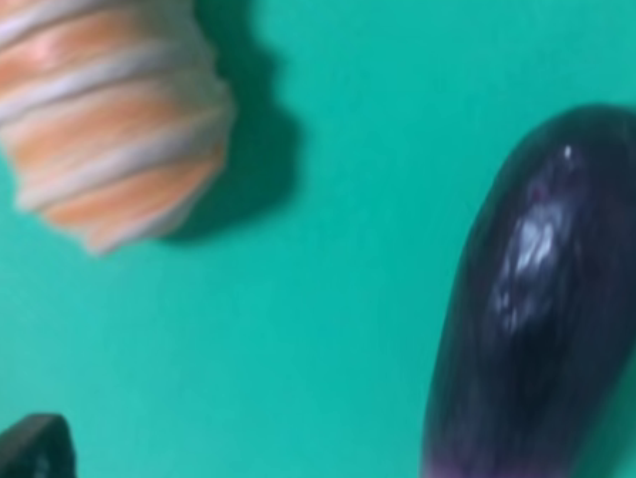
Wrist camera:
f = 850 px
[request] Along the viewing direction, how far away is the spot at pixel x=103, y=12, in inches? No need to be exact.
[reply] 7
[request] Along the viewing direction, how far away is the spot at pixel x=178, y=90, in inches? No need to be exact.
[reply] 8
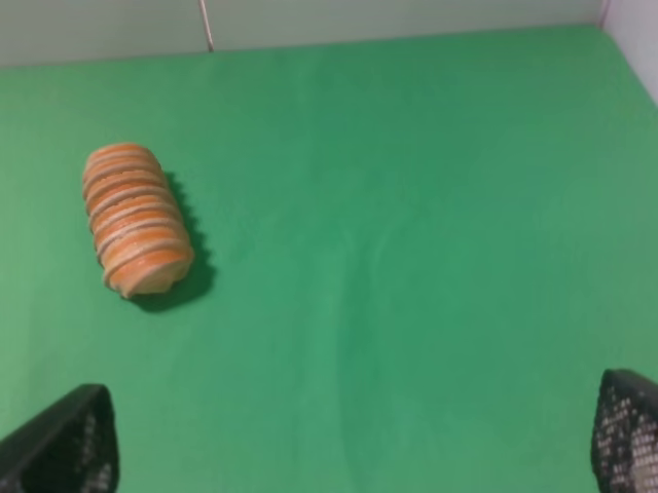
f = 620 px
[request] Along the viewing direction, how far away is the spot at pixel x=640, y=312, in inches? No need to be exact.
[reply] 17
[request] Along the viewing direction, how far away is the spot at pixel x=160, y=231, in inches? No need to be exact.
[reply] 17
